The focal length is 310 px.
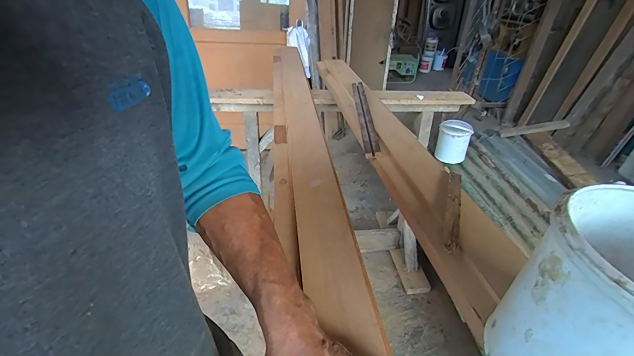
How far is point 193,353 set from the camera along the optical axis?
297 mm

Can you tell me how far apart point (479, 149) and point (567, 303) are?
2.119 metres

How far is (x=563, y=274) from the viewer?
0.799 feet

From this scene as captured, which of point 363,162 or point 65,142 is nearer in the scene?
point 65,142

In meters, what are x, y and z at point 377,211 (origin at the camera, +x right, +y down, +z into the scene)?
(0.379, 0.207, 1.917)

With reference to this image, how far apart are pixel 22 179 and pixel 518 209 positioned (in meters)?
1.914

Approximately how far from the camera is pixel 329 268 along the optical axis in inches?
16.78

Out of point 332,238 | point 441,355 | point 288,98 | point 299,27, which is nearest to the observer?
point 332,238

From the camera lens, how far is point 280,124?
33.79 inches

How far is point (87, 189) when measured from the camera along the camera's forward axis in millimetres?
166

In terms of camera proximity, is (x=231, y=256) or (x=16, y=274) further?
(x=231, y=256)

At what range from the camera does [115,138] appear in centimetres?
18.6

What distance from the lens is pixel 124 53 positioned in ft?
0.638

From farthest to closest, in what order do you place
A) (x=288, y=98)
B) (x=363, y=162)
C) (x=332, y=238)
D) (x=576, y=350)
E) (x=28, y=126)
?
(x=363, y=162), (x=288, y=98), (x=332, y=238), (x=576, y=350), (x=28, y=126)

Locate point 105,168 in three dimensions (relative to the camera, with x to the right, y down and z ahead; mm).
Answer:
(-122, -5, 177)

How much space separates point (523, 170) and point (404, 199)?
1.724 m

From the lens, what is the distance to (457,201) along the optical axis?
56.2cm

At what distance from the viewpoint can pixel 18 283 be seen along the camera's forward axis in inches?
5.58

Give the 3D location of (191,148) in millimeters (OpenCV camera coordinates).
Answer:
(-129, -30, 312)

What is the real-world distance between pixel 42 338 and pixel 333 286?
30.2 cm

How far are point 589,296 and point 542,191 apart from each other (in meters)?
1.811

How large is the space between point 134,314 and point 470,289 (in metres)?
0.416

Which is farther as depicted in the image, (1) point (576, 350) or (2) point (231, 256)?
(2) point (231, 256)
